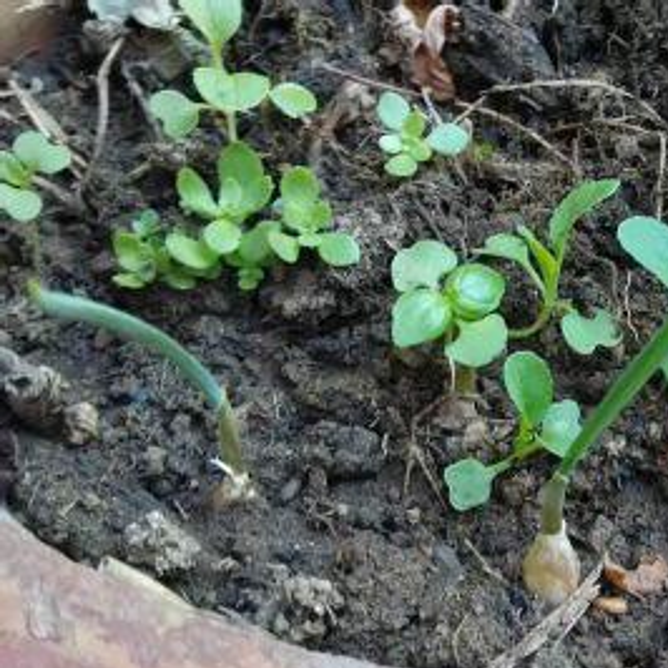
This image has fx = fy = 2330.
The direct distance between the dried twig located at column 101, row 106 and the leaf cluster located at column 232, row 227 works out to 6.5 cm.
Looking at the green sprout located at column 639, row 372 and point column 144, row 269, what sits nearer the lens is the green sprout located at column 639, row 372.
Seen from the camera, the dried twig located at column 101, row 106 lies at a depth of 61.4 cm.
